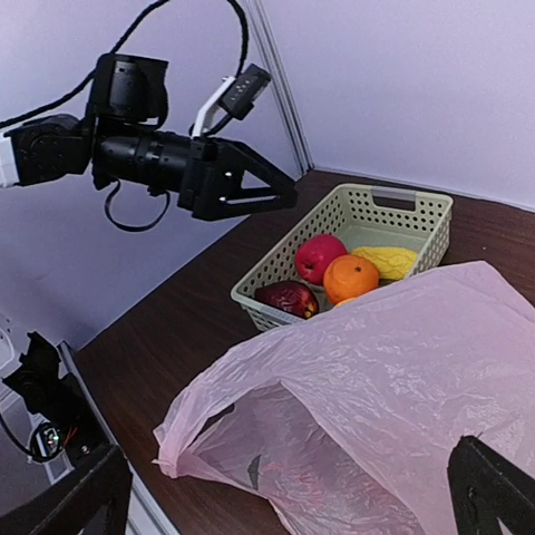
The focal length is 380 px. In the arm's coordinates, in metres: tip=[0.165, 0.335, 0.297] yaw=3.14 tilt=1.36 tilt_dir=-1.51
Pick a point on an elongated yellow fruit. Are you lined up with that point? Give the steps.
Elongated yellow fruit: at (392, 261)
Where the gripper would land, going straight down: below the picture
Error right in the picture: about 0.081 m
Error up in the picture: about 0.374 m
Picture right, in the arm's axes = (cos(yaw), sin(yaw)) = (cos(3.14), sin(3.14)) = (-1.000, 0.002)
Picture up, in the arm's axes = (-sin(yaw), cos(yaw)) = (-0.002, -1.000)
Move = error right * picture right + error up * picture up = 0.081 * (-1.000, 0.002) + 0.374 * (-0.002, -1.000) = (-0.082, -0.374) m
New position = tip + move = (0.165, 0.335) + (-0.082, -0.374) = (0.083, -0.039) m
Length of the move = sqrt((-0.082)^2 + (-0.374)^2) = 0.383 m
Lined up (within 0.02 m)? 0.383 >= 0.02, so no
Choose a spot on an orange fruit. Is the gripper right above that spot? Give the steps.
Orange fruit: at (350, 275)
Where the gripper would land, going straight down: below the picture
Error right in the picture: about 0.019 m
Error up in the picture: about 0.338 m
Picture right, in the arm's axes = (cos(yaw), sin(yaw)) = (cos(3.14), sin(3.14)) = (-1.000, 0.002)
Picture up, in the arm's axes = (-sin(yaw), cos(yaw)) = (-0.002, -1.000)
Move = error right * picture right + error up * picture up = 0.019 * (-1.000, 0.002) + 0.338 * (-0.002, -1.000) = (-0.020, -0.338) m
New position = tip + move = (0.165, 0.335) + (-0.020, -0.338) = (0.145, -0.003) m
Length of the move = sqrt((-0.020)^2 + (-0.338)^2) = 0.339 m
Lined up (within 0.02 m)? 0.339 >= 0.02, so no
